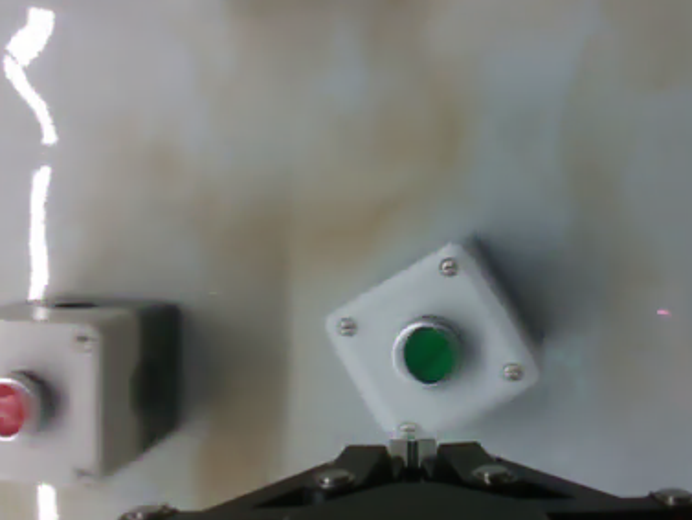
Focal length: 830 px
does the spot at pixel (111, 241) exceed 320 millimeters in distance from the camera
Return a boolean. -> True
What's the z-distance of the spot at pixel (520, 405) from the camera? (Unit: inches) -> 16.2 inches.
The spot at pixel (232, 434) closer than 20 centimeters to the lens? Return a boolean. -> False
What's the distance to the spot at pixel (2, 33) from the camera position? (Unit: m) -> 0.458 meters.
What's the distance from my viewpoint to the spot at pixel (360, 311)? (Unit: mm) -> 353 millimeters.
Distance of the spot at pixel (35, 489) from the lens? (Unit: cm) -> 47.4 centimeters.
